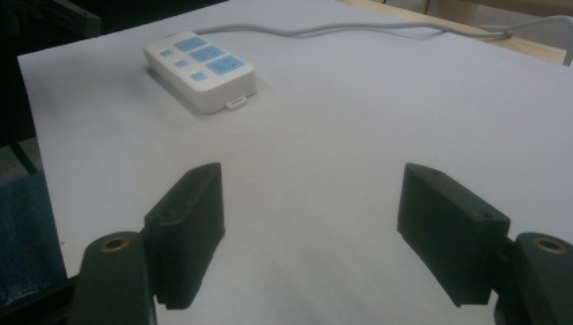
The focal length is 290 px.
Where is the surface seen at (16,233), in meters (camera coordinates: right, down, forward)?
(-0.217, 0.058, 0.236)

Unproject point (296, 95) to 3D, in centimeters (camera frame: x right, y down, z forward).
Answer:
(1.1, -7.1, 31.4)

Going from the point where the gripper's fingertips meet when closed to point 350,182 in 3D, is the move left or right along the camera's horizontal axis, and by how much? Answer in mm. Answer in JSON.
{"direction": "right", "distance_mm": 41}

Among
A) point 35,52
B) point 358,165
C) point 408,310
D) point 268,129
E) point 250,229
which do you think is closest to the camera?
point 408,310

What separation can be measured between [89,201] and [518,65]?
18.47 inches

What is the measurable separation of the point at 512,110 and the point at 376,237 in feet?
0.709

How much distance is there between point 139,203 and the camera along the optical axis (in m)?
0.223

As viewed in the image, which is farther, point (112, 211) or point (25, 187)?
point (25, 187)

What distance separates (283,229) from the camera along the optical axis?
7.92 inches

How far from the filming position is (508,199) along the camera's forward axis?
0.714 feet

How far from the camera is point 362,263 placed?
18.3 centimetres

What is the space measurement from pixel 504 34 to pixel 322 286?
1.558 ft

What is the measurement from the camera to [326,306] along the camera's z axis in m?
0.166

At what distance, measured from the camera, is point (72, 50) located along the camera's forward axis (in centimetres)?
43.5

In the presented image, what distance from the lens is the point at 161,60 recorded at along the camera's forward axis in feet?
1.111

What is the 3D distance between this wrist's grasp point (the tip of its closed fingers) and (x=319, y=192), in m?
0.112

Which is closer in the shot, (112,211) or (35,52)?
(112,211)

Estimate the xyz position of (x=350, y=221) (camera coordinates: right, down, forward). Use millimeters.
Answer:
(45, 41, 204)

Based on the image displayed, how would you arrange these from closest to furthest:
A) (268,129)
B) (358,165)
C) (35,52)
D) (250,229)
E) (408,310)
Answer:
(408,310) → (250,229) → (358,165) → (268,129) → (35,52)

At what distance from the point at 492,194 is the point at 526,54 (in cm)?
30.3

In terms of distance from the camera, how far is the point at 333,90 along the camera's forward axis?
31.9 cm

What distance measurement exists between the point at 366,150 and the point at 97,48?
0.427 metres

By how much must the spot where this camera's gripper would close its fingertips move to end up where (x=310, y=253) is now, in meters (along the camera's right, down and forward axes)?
(0.007, 0.052, 0.076)

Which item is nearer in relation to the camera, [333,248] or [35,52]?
[333,248]

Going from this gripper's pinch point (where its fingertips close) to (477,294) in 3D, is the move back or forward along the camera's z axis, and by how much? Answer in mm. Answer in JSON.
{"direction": "back", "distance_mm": 39}

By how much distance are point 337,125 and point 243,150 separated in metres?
0.090

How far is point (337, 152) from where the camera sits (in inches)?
9.88
